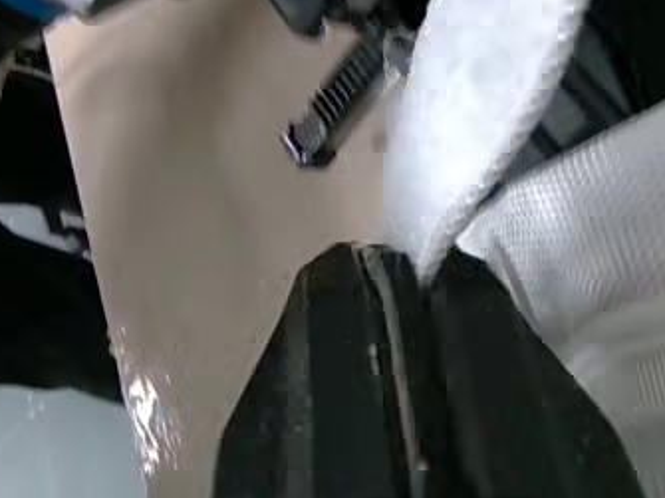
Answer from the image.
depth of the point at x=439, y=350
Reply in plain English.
The point at x=439, y=350 lies at roughly 6.7 cm from the camera.
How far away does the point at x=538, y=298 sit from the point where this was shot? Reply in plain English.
The point at x=538, y=298 is at a depth of 12.4 cm.
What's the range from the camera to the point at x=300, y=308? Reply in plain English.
Seen from the camera, the point at x=300, y=308 lies at a depth of 7.3 cm.
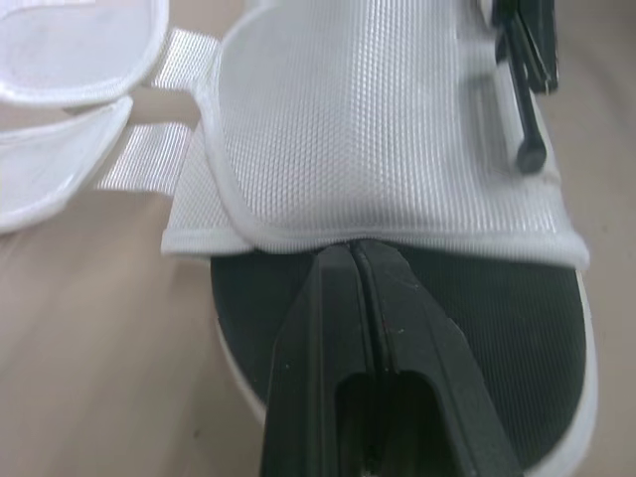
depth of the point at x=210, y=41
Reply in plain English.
The point at x=210, y=41 lies at roughly 15.0 cm from the camera.
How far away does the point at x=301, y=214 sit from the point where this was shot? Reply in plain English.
The point at x=301, y=214 is at a depth of 9.5 cm.
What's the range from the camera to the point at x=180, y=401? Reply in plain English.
Seen from the camera, the point at x=180, y=401 lies at a depth of 10.3 cm.
